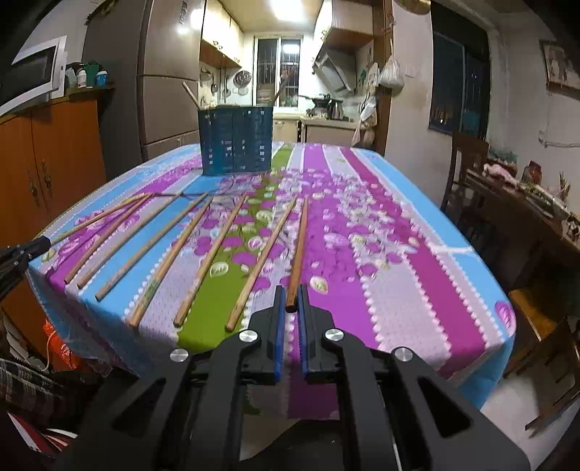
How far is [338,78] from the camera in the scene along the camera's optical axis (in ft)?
6.69

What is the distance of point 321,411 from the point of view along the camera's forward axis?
149mm

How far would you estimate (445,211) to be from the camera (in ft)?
5.32

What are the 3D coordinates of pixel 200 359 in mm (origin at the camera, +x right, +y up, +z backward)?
(-34, -45, -70)

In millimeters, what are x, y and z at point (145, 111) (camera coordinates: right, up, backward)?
(-680, 601, -743)

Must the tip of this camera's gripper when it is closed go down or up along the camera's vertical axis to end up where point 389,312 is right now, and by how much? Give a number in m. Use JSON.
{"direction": "down", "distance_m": 0.023}

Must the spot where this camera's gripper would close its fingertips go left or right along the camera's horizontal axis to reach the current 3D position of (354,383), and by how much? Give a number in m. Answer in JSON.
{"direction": "right", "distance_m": 0.018}

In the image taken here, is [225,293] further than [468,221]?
No

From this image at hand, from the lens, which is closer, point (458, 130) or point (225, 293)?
point (225, 293)

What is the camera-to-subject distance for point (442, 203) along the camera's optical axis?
64.73 inches

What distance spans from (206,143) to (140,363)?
39.6cm

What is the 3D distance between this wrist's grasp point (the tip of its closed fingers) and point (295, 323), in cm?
3.5

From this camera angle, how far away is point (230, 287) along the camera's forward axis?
0.18 meters

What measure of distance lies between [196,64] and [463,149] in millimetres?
2150

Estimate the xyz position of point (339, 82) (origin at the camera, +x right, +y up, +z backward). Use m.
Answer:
(0.564, 1.835, -2.079)

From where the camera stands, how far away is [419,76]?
1.11 m

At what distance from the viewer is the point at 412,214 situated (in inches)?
12.47

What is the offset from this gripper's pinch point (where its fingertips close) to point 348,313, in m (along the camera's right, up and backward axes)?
(0.043, -0.021, -0.033)

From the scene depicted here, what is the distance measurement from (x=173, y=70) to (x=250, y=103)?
2.64 meters

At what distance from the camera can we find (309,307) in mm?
102

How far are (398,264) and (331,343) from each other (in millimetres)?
170

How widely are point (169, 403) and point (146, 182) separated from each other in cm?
51.1

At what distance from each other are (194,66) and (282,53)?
2655 millimetres

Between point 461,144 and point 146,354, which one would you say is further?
point 461,144

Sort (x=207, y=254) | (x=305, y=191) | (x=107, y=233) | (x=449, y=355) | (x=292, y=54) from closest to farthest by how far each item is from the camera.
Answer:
1. (x=449, y=355)
2. (x=207, y=254)
3. (x=107, y=233)
4. (x=305, y=191)
5. (x=292, y=54)

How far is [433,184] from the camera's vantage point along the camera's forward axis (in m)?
1.59

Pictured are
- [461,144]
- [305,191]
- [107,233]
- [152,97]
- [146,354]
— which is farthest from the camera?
[461,144]
